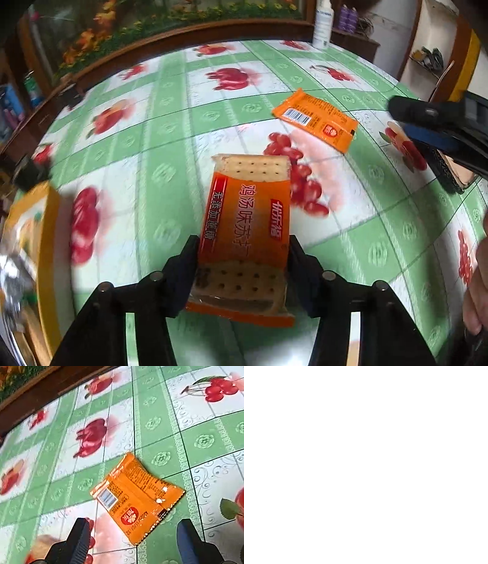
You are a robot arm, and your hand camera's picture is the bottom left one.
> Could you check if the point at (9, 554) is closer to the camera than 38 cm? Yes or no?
yes
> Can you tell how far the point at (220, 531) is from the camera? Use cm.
About 16.0 cm from the camera.
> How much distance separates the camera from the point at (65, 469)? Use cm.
33.1 cm.
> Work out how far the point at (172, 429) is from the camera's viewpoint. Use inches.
Maybe 10.5 in.
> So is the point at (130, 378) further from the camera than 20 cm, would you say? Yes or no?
yes
